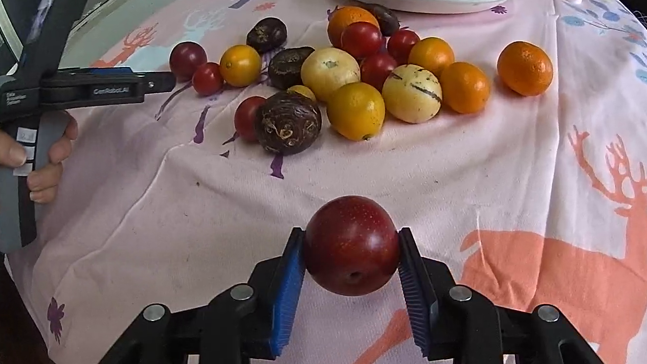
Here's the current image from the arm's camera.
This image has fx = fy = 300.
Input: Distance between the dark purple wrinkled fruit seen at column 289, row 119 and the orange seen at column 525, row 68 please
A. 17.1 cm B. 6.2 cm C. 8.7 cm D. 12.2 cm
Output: A
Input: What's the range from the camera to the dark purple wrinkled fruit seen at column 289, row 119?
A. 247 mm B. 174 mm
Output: B
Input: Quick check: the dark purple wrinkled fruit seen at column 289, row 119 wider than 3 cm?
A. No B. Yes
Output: B
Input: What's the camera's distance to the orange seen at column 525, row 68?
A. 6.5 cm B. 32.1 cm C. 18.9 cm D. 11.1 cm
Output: C
